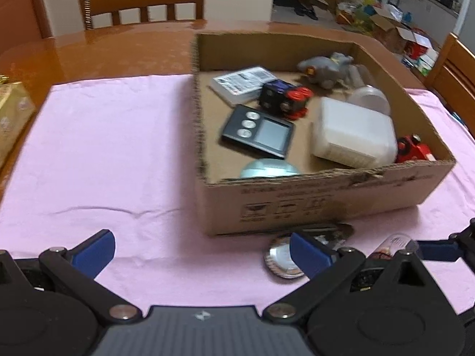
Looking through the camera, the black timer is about twenty-six centimetres away.
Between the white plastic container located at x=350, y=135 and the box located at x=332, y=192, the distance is eight centimetres.
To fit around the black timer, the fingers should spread seven centimetres.
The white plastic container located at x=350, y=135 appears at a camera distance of twenty-two centimetres.
